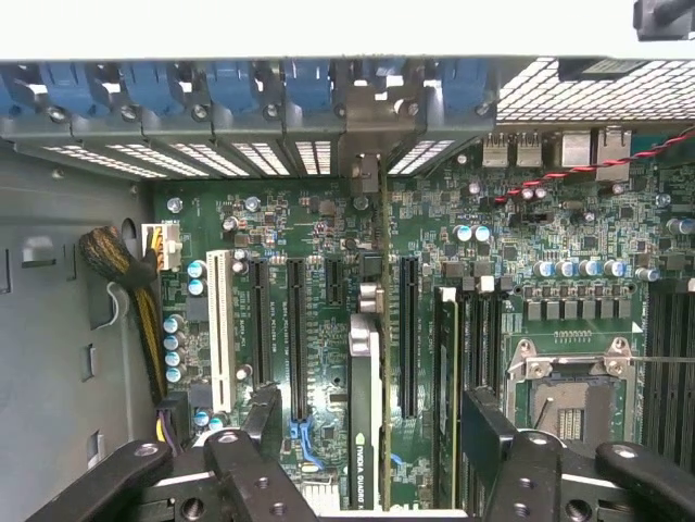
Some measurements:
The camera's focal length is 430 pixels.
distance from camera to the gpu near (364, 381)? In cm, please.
About 17.0cm
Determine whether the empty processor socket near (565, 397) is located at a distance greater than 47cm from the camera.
No
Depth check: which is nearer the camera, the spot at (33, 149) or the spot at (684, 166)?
The spot at (33, 149)
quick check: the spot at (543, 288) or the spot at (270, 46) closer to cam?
The spot at (270, 46)
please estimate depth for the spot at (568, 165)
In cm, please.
About 20.9cm
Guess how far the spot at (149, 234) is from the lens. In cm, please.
About 20.6cm
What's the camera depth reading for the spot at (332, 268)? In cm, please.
About 23.4cm
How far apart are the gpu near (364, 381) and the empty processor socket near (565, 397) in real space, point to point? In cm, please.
About 14.4cm
